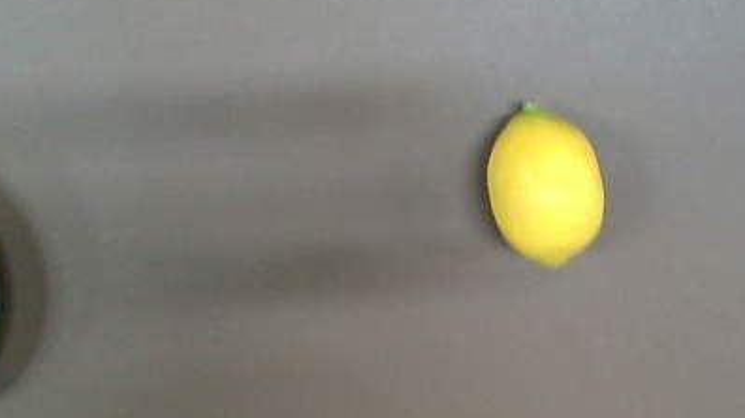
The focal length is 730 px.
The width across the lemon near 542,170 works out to 69 mm.
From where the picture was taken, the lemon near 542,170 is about 389 mm away.
